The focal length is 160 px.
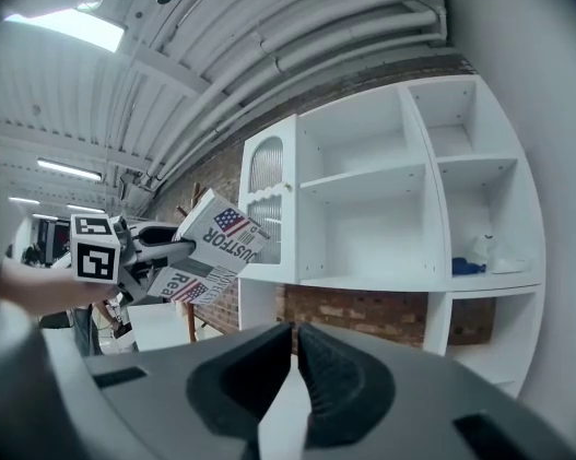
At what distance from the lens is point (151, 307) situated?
4.844ft

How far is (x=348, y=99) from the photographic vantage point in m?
0.498

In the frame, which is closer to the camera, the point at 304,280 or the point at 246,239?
the point at 246,239

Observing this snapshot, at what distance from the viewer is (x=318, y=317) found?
0.751 m

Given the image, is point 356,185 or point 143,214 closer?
point 356,185

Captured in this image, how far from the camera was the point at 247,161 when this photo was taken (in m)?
0.724

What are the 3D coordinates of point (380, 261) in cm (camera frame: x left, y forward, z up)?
(-36.0, 57.6, -11.9)

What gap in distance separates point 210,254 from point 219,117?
148.7 cm

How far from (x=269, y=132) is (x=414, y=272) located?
813 mm

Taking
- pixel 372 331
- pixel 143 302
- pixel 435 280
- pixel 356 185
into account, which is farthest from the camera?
pixel 143 302

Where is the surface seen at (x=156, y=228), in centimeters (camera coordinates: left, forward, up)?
(24.2, 26.0, 0.6)

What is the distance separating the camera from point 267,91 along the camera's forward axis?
42.40 inches

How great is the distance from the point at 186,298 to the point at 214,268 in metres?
0.107

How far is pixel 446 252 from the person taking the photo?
0.287 meters

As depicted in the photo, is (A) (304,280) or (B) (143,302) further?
(B) (143,302)

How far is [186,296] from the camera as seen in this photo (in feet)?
1.051

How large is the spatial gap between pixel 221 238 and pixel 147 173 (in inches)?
117.72

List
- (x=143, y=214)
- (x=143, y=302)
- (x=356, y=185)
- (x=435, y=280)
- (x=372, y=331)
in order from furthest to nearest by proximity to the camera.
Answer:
(x=143, y=214), (x=143, y=302), (x=372, y=331), (x=356, y=185), (x=435, y=280)

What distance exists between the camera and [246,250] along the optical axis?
353 mm

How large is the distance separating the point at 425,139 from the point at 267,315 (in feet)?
3.052

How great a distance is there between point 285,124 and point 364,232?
54.6 centimetres

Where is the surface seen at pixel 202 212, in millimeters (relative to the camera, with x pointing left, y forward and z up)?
(140, 255, 30)

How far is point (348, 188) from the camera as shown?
1.759ft
